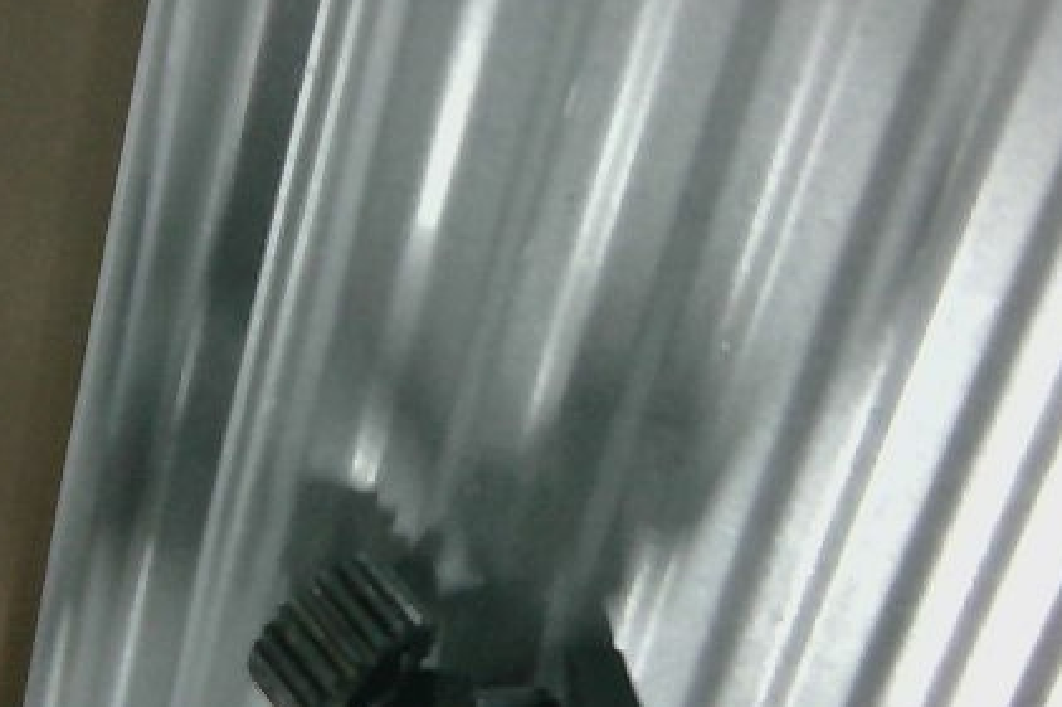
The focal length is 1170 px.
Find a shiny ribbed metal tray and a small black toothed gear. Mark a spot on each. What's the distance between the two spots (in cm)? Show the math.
Shiny ribbed metal tray: pixel (668, 212), depth: about 13.8 cm
Small black toothed gear: pixel (338, 650), depth: about 13.9 cm
Difference in the image plane: about 6.5 cm
Depth difference = 13.9 - 13.8 = 0.1 cm
Straight-line distance = sqrt(difference in the image plane^2 + depth difference^2) = sqrt(6.5^2 + 0.1^2) = 6.5 cm
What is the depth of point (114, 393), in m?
0.150
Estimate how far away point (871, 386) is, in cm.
14.0
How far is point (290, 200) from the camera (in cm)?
14.1
